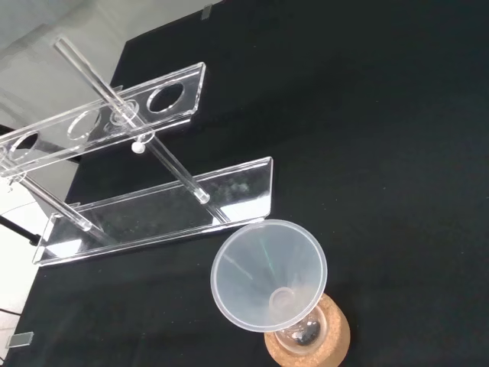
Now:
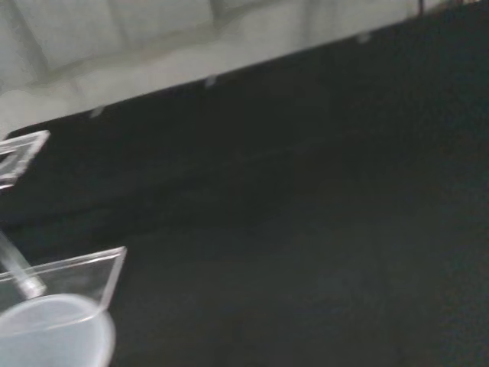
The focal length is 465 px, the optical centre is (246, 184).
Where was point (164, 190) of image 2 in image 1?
[298, 95]
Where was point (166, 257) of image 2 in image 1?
[315, 163]
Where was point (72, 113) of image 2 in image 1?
[182, 15]
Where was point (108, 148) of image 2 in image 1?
[230, 53]
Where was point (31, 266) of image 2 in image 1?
[192, 175]
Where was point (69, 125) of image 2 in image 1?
[183, 29]
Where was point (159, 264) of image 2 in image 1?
[309, 171]
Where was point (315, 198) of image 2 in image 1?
[464, 94]
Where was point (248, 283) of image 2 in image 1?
[403, 186]
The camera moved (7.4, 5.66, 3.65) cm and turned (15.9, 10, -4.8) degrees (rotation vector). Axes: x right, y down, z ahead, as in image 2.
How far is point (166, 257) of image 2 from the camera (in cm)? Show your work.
In image 1: (315, 163)
Lens distortion: small
With the camera's turn undone = (315, 163) rotated by (-15.9, -10, 4.8) degrees = (230, 296)
Parallax in x = 230 - 166 = 64 px
Pixels from centre = 230 - 246 = -16 px
Depth = (focal length × move right - pixels from centre × move ahead) / parallax = (465 × 7.4 - (-16) × 3.65) / 64 = (3441 - (-58.4)) / 64 = 3499.4 / 64 = 54.7 cm
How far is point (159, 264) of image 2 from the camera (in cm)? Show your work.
In image 1: (309, 171)
Lens distortion: small
With the camera's turn undone = (309, 171) rotated by (-15.9, -10, 4.8) degrees = (223, 304)
Parallax in x = 223 - 159 = 64 px
Pixels from centre = 223 - 246 = -23 px
Depth = (focal length × move right - pixels from centre × move ahead) / parallax = (465 × 7.4 - (-23) × 3.65) / 64 = (3441 - (-83.95)) / 64 = 3524.95 / 64 = 55.1 cm
